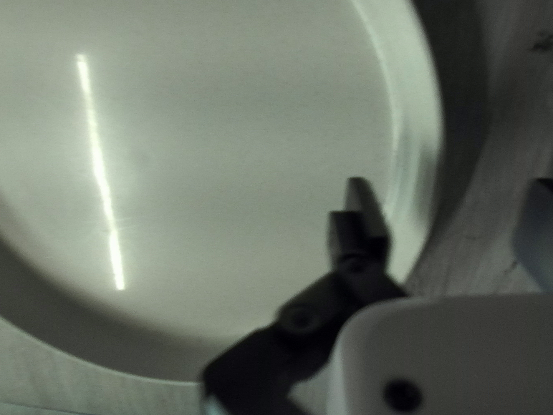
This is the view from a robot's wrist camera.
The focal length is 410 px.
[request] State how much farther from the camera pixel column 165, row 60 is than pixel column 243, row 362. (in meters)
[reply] 0.068 meters
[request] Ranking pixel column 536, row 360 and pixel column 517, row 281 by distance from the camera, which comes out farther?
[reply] pixel column 517, row 281
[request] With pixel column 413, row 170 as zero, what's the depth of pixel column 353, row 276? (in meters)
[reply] -0.055 meters
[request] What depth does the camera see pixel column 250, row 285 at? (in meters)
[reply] 0.215 meters
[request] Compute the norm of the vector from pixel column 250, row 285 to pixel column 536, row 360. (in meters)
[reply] 0.156 meters
